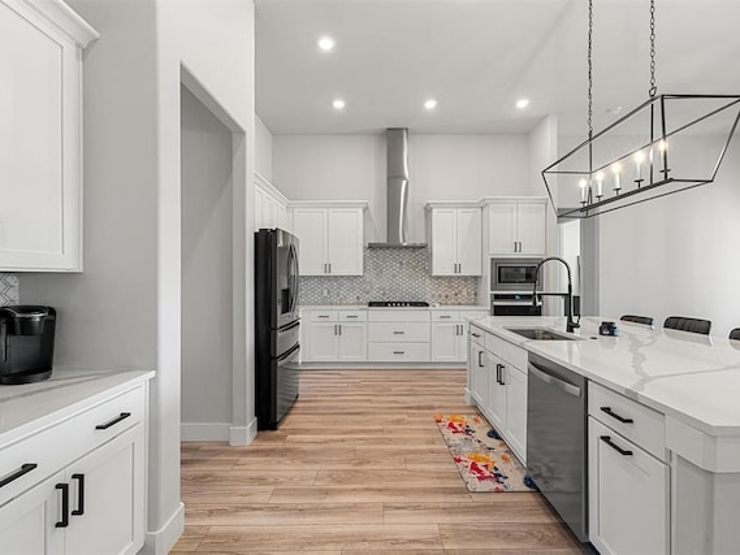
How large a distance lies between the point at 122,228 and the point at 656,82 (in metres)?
5.36

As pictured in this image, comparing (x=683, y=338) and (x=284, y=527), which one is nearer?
(x=284, y=527)

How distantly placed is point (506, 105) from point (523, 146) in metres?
1.19

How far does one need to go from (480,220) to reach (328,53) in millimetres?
3070

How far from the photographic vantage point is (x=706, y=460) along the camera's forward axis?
109cm

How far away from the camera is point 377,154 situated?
6.45 m

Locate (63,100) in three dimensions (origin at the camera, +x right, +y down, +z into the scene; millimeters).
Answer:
(-1235, -713, 1715)

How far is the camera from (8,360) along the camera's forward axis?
5.02 feet

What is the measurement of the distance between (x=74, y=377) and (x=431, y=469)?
6.75 feet

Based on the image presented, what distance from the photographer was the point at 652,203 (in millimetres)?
6320

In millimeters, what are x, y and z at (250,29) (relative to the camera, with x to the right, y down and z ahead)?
(-937, -1952, 3313)

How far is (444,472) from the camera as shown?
2674 millimetres

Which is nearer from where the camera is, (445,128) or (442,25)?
(442,25)

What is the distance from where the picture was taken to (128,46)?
182cm

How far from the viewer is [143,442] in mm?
1767

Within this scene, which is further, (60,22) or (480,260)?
(480,260)

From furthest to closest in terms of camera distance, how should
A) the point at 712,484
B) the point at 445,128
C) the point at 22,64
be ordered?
the point at 445,128, the point at 22,64, the point at 712,484

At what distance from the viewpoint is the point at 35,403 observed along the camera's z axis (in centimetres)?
134

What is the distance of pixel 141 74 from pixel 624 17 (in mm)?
3834

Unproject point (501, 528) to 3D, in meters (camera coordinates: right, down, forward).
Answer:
(0.65, 1.25, 2.07)

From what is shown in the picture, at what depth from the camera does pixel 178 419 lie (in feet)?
6.65

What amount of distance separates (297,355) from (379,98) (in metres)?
3.26

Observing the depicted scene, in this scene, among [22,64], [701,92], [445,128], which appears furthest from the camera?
[445,128]
